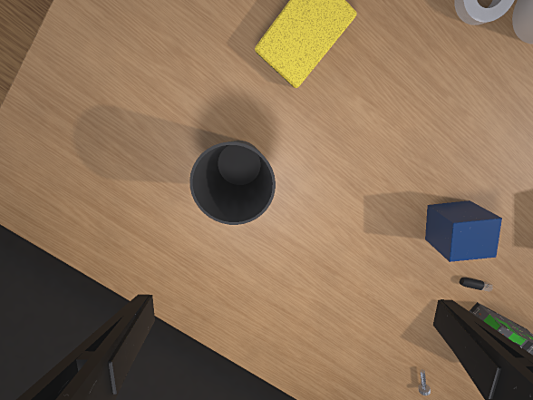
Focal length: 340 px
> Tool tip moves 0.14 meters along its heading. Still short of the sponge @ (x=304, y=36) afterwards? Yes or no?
Yes.
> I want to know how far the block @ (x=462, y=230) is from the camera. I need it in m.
0.413 meters.
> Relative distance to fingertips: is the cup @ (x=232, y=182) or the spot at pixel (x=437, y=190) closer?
The cup @ (x=232, y=182).
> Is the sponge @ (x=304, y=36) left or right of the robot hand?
Right.
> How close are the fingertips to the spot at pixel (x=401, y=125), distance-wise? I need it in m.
0.396 meters.
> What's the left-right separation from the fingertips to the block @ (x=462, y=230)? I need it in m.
0.231 meters right.
